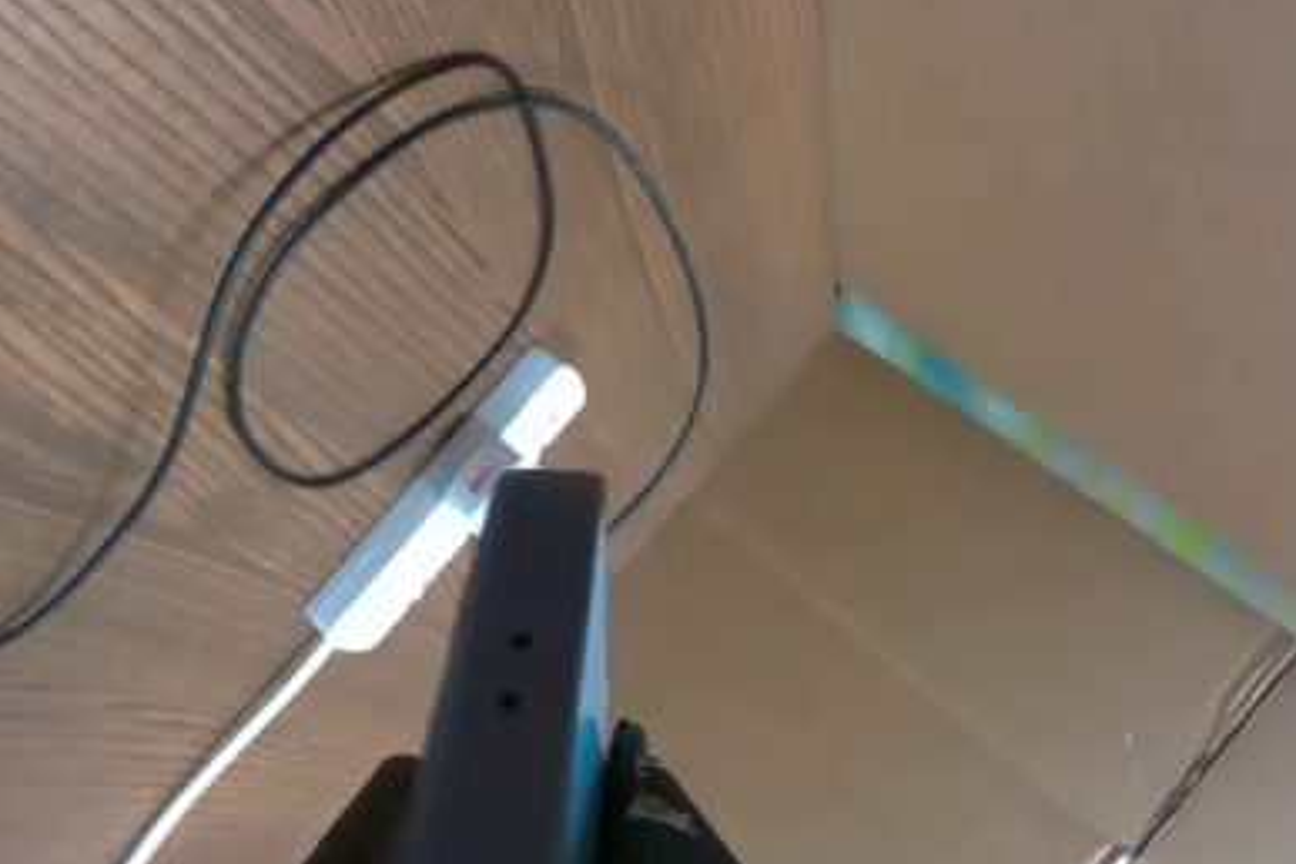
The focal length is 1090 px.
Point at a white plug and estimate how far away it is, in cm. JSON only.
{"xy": [373, 591], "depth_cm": 61.5}
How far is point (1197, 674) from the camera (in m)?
0.831
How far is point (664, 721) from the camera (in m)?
0.933
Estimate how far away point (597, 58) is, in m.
0.507
